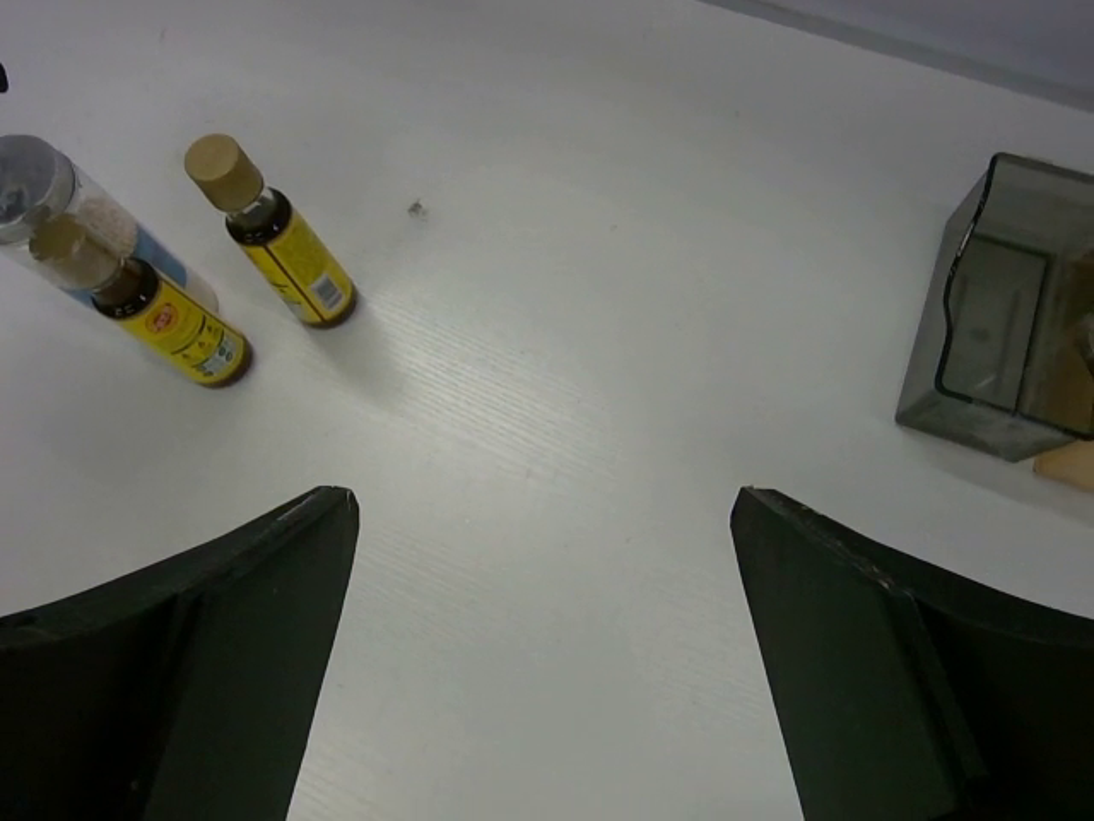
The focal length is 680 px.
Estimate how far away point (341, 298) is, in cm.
43.4
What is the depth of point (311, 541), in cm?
12.4
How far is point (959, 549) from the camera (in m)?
0.379
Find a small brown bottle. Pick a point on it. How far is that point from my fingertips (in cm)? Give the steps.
Where the fingertips would meet: pixel (541, 502), depth ≈ 14.9 cm
Small brown bottle: pixel (282, 247), depth ≈ 37.0 cm
Ahead = object depth - fingertip depth = 37.0 - 14.9 = 22.1 cm
Right of the fingertips ≈ -14.2 cm
Down from the fingertips ≈ -10.9 cm
Distance = √(ahead² + right² + down²) = √(22.1² + (-14.2)² + (-10.9)²) = 28.4 cm
